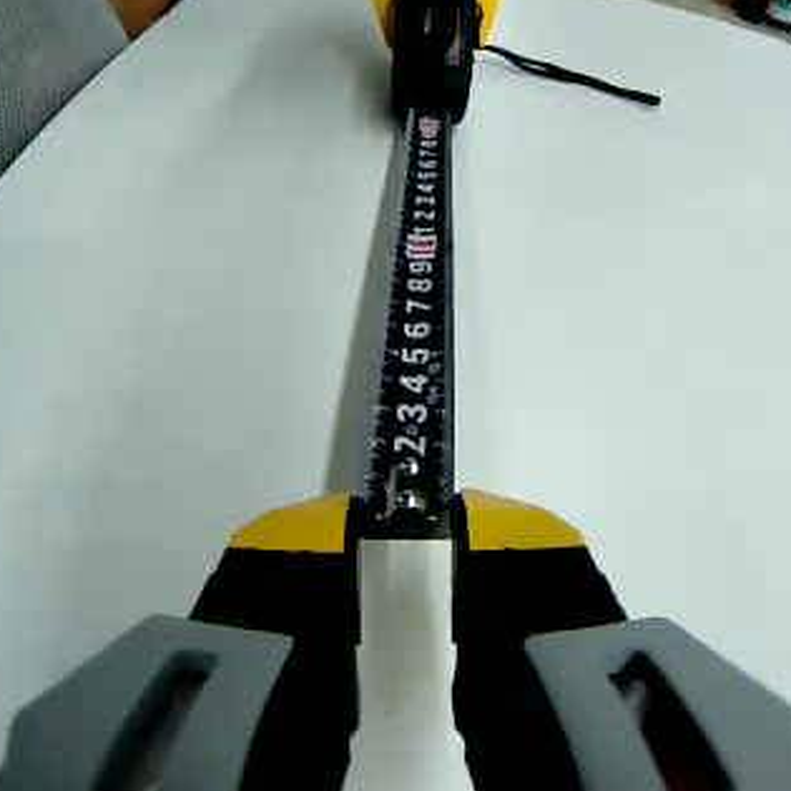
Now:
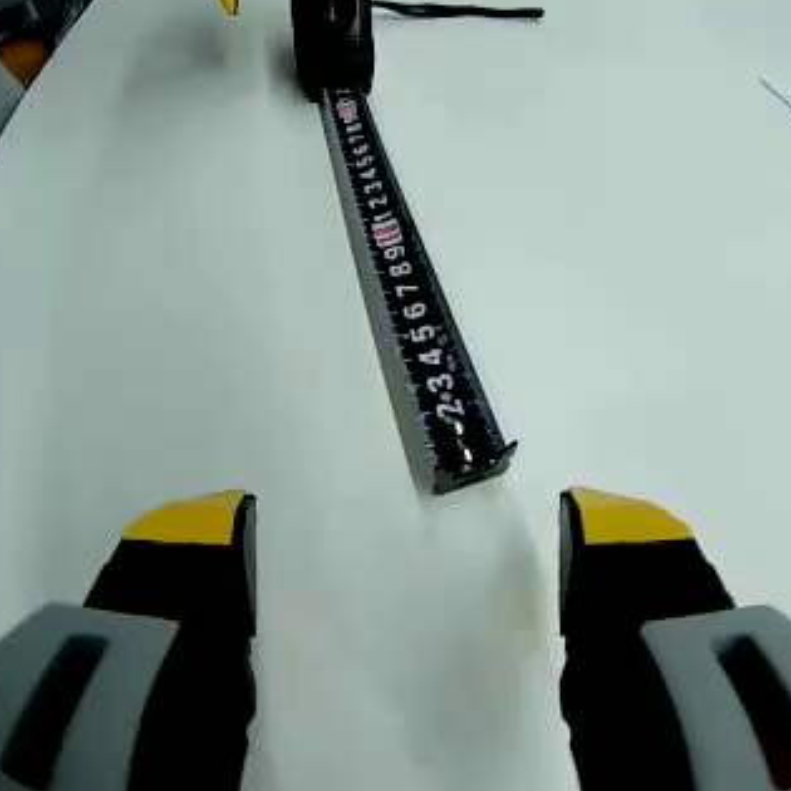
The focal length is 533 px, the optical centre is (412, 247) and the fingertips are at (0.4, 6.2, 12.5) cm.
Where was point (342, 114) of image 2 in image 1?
[422, 128]
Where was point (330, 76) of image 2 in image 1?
[421, 96]
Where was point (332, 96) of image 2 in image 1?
[418, 113]
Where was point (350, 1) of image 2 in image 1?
[450, 19]
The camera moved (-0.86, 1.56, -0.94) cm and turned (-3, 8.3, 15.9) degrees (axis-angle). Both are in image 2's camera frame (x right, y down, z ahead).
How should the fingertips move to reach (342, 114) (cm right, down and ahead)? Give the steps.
Same point in image 1: (422, 128)
Lens distortion: too large to triangulate
Depth: about 27.3 cm
Right of the camera: about -3.7 cm
Down from the camera: about -7.0 cm
Offset = (right, down, depth) - fingertips = (-3.7, -7.0, 27.3) - (0.4, 6.2, 12.5) = (-4.1, -13.2, 14.8) cm
Between the fingers? no
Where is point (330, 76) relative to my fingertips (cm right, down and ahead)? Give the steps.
Same point in image 1: (421, 96)
Lens distortion: too large to triangulate
Depth: about 28.4 cm
Right of the camera: about -4.6 cm
Down from the camera: about -9.5 cm
Offset = (right, down, depth) - fingertips = (-4.6, -9.5, 28.4) - (0.4, 6.2, 12.5) = (-5.0, -15.7, 15.9) cm
Between the fingers? no
